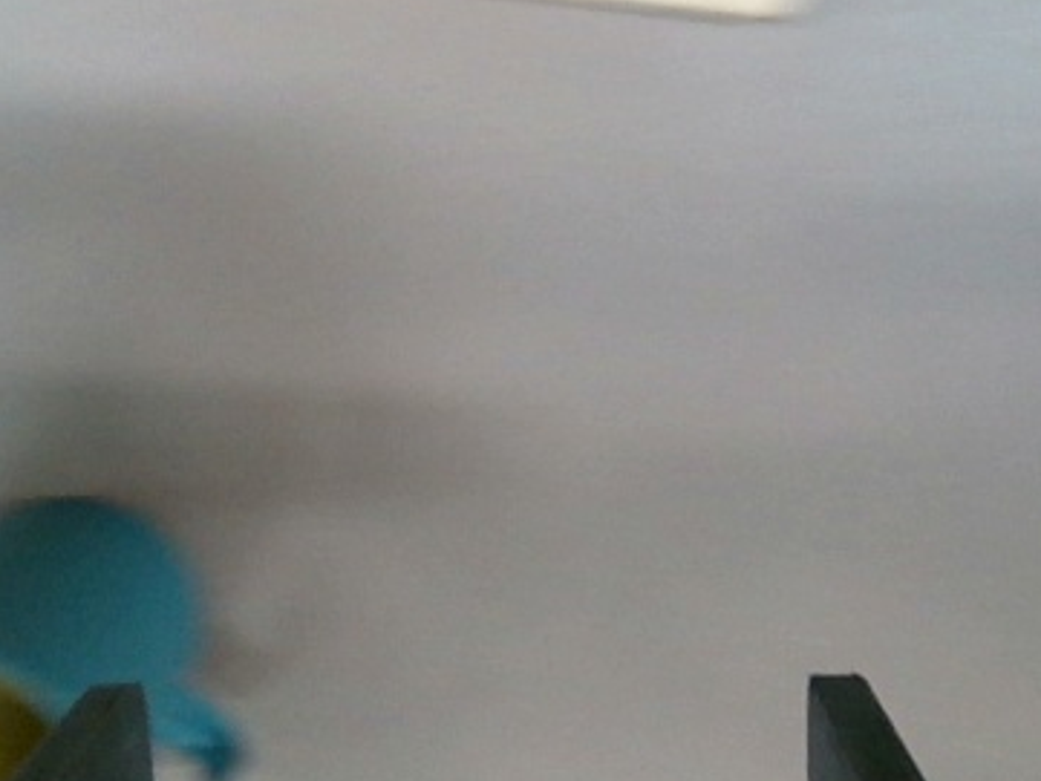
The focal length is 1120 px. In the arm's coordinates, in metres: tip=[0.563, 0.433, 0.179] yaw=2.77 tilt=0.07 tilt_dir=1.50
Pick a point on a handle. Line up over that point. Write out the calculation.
Handle: pixel (185, 721)
Going straight down, the gripper lands at: (502, 383)
Error right in the image: about -0.098 m
Error up in the image: about -0.101 m
Image right, in the arm's axes = (cos(yaw), sin(yaw)) = (cos(2.77), sin(2.77)) = (-0.932, 0.363)
Image up, in the arm's axes = (-sin(yaw), cos(yaw)) = (-0.363, -0.932)
Move = error right * image right + error up * image up = -0.098 * (-0.932, 0.363) + (-0.101) * (-0.363, -0.932) = (0.128, 0.059) m
Goal = tip + move = (0.563, 0.433) + (0.128, 0.059) = (0.691, 0.492) m
Distance to move = sqrt(0.128^2 + 0.059^2) = 0.141 m
Lined up to begin with (within 0.02 m)? 0.141 >= 0.02, so no
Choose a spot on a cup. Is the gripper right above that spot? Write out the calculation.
Cup: pixel (70, 597)
Going straight down, the gripper lands at: (502, 383)
Error right in the image: about -0.112 m
Error up in the image: about -0.041 m
Image right, in the arm's axes = (cos(yaw), sin(yaw)) = (cos(2.77), sin(2.77)) = (-0.932, 0.363)
Image up, in the arm's axes = (-sin(yaw), cos(yaw)) = (-0.363, -0.932)
Move = error right * image right + error up * image up = -0.112 * (-0.932, 0.363) + (-0.041) * (-0.363, -0.932) = (0.119, -0.002) m
Goal = tip + move = (0.563, 0.433) + (0.119, -0.002) = (0.682, 0.431) m
Distance to move = sqrt(0.119^2 + (-0.002)^2) = 0.119 m
Lined up (within 0.02 m)? 0.119 >= 0.02, so no
